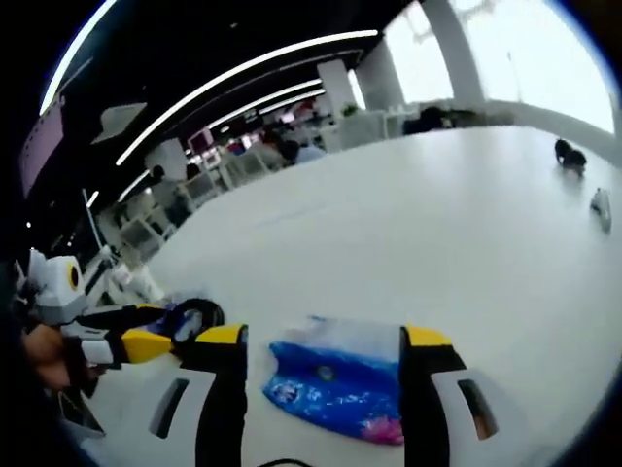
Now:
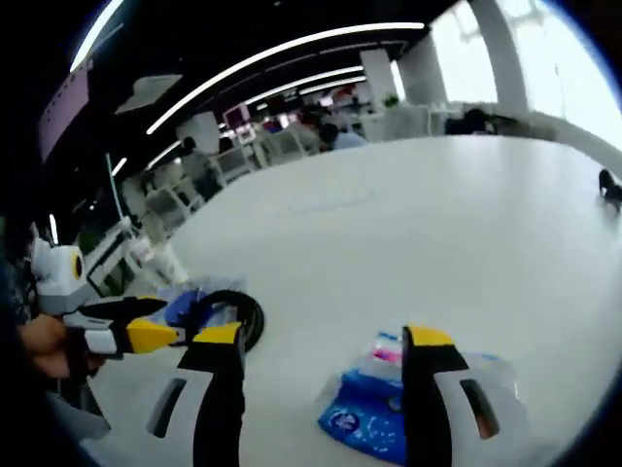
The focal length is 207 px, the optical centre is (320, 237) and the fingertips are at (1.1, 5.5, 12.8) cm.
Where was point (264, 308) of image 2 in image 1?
[225, 313]
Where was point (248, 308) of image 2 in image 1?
[210, 314]
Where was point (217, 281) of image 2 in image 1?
[187, 293]
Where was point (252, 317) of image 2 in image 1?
[213, 322]
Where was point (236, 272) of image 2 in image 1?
[203, 284]
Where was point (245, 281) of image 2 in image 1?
[208, 290]
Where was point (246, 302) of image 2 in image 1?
[209, 307]
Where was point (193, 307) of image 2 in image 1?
[168, 317]
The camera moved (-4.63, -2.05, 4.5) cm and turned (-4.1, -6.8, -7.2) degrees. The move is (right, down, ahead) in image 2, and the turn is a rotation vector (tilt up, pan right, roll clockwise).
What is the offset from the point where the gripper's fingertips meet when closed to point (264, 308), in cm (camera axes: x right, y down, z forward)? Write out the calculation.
Same point in image 1: (225, 313)
Lens distortion: noticeable, but triangulation still works here
Corrected for the turn = (225, 313) rotated by (4.1, 6.8, 7.2) degrees = (248, 283)
Parallax in y = 283 − 308 = -25 px
Pixels from centre = 283 − 237 = 46 px
Depth = (focal length × move down − pixels from centre × move ahead) / parallax = (207 × (-2.05) − 46 × 4.5) / (-25) = (-424.35 − 207) / (-25) = -631.35 / (-25) = 25.3 cm
Right of the camera ≈ -7.3 cm
Down from the camera ≈ 9.4 cm
From the fingertips = (right, down, depth) − fingertips = (-7.3, 9.4, 25.3) − (1.1, 5.5, 12.8) = (-8.4, 3.9, 12.5) cm
Would the fingertips close on that exact spot? no
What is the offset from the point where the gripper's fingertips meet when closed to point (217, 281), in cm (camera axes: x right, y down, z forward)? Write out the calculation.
Same point in image 1: (187, 293)
Lens distortion: too large to triangulate
Estimated depth ≈ 30.2 cm
Right of the camera ≈ -16.8 cm
Down from the camera ≈ 7.3 cm
From the fingertips = (right, down, depth) − fingertips = (-16.8, 7.3, 30.2) − (1.1, 5.5, 12.8) = (-17.9, 1.8, 17.4) cm
Would the fingertips close on that exact spot? no
